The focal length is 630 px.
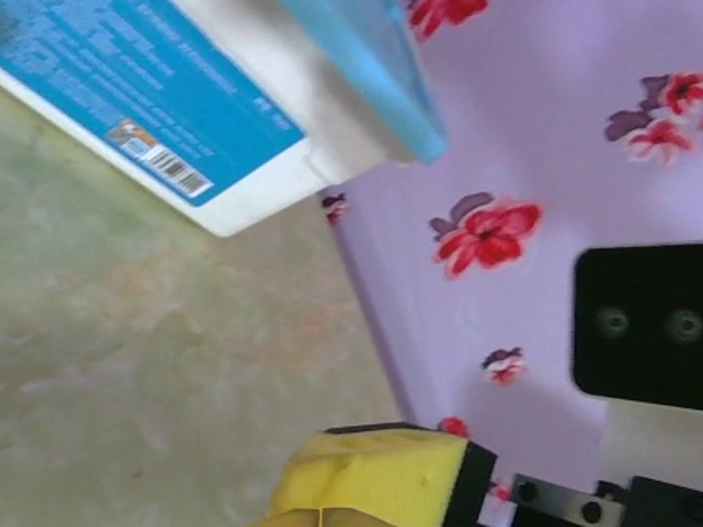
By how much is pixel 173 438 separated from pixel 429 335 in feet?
1.290

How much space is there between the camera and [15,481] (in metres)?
0.252

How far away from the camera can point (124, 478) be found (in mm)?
300

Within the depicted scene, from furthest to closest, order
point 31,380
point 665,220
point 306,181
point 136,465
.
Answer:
point 665,220 > point 306,181 > point 136,465 > point 31,380

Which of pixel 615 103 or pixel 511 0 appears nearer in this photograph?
pixel 615 103

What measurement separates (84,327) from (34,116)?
138mm

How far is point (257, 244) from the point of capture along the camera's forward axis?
531 mm

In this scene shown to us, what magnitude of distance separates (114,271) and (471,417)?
42.2 cm

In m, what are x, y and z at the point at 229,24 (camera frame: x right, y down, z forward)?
(-0.064, -0.125, 0.334)

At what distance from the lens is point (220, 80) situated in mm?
363

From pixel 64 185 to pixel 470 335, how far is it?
1.444 feet

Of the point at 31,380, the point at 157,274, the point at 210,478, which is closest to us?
the point at 31,380

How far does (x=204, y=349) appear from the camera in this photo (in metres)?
0.402

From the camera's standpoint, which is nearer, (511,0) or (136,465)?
(136,465)

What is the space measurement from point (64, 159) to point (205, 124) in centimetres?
8.8

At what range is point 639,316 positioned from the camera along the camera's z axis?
0.165m

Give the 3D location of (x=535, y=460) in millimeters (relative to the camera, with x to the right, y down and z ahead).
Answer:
(182, 195, 621)

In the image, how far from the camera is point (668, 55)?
2.047 ft

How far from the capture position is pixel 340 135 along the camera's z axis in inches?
15.75

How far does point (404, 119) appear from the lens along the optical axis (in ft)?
1.236

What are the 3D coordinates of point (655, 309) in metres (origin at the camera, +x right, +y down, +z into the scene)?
(0.077, 0.012, 0.163)

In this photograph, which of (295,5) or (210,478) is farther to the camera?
(210,478)

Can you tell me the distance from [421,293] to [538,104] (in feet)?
0.753
